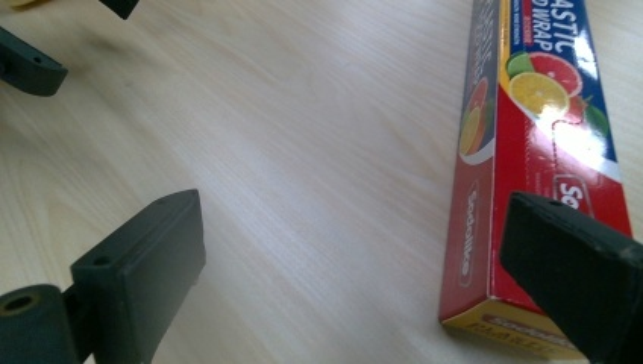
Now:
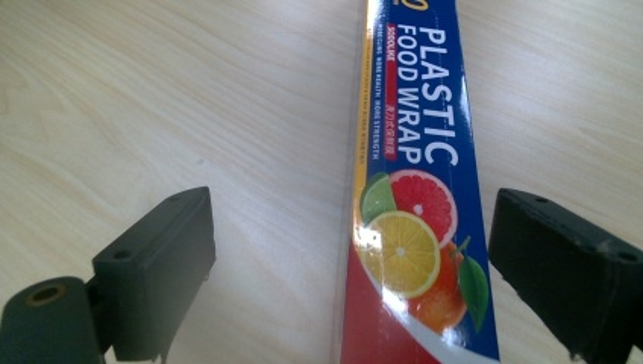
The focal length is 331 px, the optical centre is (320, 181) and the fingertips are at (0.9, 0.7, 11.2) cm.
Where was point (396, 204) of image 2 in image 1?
[534, 68]
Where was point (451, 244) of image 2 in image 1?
[577, 97]
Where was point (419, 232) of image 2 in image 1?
[552, 86]
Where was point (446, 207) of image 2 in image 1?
[573, 76]
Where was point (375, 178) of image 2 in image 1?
[516, 54]
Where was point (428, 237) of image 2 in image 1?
[559, 90]
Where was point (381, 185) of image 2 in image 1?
[522, 58]
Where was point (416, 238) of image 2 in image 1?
[550, 89]
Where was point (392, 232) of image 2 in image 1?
[531, 83]
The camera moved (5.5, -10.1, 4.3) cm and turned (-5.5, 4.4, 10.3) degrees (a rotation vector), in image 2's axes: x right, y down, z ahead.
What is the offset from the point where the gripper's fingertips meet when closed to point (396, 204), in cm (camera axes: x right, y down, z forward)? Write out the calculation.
Same point in image 1: (534, 68)
Lens distortion: small
Without the rotation = (534, 68) rotated by (5.5, -4.4, -10.3) degrees = (482, 2)
Shift in y = 2 - 204 = -202 px
Pixels from centre = 2 - 181 = -179 px
Depth = (focal length * move down - pixels from centre * move ahead) / shift = (331 * (-10.1) - (-179) * 4.3) / (-202) = (-3343.1 - (-769.7)) / (-202) = -2573.4 / (-202) = 12.7 cm
Right of the camera = (x - centre x) * depth / focal length = (396 - 320) * 12.7 / 331 = 2.9 cm
Down from the camera = (y - centre y) * depth / focal length = (204 - 181) * 12.7 / 331 = 0.9 cm
From the fingertips = (right, down, depth) - fingertips = (2.9, 0.9, 12.7) - (0.9, 0.7, 11.2) = (2.0, 0.2, 1.5) cm
If I closed now, would that point be between the fingertips? maybe
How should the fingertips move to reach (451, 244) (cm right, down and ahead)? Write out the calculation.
Same point in image 1: (577, 97)
Lens distortion: small
Without the rotation = (577, 97) rotated by (5.5, -4.4, -10.3) degrees = (525, 26)
Shift in y = 26 - 244 = -218 px
Pixels from centre = 26 - 181 = -155 px
Depth = (focal length * move down - pixels from centre * move ahead) / shift = (331 * (-10.1) - (-155) * 4.3) / (-218) = (-3343.1 - (-666.5)) / (-218) = -2676.6 / (-218) = 12.3 cm
Right of the camera = (x - centre x) * depth / focal length = (451 - 320) * 12.3 / 331 = 4.9 cm
Down from the camera = (y - centre y) * depth / focal length = (244 - 181) * 12.3 / 331 = 2.3 cm
From the fingertips = (right, down, depth) - fingertips = (4.9, 2.3, 12.3) - (0.9, 0.7, 11.2) = (4.0, 1.6, 1.1) cm
If I closed now, would that point be between the fingertips? no
